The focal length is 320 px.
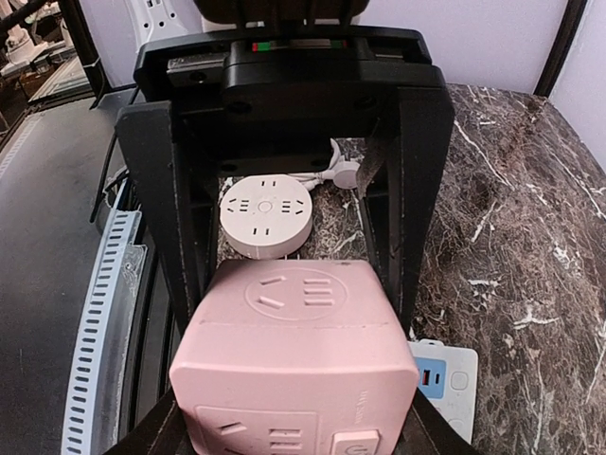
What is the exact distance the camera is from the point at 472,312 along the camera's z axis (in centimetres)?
29.4

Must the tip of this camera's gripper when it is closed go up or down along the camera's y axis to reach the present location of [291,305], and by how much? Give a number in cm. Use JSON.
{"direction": "up", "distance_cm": 3.0}

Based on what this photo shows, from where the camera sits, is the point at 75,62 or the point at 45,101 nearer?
the point at 45,101

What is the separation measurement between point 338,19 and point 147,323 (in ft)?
1.032

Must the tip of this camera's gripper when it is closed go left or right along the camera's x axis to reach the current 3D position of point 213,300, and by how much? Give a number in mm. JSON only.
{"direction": "left", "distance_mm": 24}

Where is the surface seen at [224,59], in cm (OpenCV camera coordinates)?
(-2.2, -5.3, 9.1)

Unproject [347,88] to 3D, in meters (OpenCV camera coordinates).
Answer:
(0.015, -0.040, 0.087)

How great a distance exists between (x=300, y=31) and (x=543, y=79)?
2.665 ft

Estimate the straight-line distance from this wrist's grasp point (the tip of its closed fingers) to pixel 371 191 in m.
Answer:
0.080

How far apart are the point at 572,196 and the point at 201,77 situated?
546 millimetres

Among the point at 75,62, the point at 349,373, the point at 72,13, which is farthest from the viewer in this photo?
the point at 75,62

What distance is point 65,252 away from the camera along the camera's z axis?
34.9cm

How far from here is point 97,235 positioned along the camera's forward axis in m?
0.363

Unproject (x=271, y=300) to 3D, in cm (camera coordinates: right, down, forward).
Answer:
(-0.7, 2.1, 9.0)

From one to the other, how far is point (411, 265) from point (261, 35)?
84 mm

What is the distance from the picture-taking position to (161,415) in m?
0.070

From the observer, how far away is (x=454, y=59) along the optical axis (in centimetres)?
56.0

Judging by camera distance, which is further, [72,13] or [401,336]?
[72,13]

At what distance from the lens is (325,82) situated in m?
0.084

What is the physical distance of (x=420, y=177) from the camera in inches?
3.50

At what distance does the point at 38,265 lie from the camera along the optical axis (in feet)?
1.112

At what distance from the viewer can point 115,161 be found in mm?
442

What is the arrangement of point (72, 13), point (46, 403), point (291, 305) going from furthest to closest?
point (72, 13)
point (46, 403)
point (291, 305)

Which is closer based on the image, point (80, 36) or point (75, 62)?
point (80, 36)

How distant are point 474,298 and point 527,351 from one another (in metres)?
0.086

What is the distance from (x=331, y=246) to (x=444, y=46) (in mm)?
508

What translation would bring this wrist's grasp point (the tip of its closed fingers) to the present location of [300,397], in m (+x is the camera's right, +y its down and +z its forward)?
(0.001, -0.013, -0.026)
